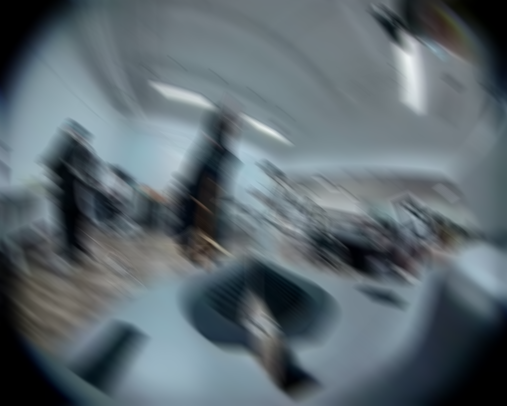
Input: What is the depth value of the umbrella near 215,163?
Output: 64 cm.
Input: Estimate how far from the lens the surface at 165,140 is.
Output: 276 cm.
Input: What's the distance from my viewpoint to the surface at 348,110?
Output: 212 cm.
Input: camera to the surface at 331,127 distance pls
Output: 293 cm.
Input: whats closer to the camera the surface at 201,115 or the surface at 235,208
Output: The surface at 235,208.
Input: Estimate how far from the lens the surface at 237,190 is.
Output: 411 cm.
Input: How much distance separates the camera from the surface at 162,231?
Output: 222 cm.
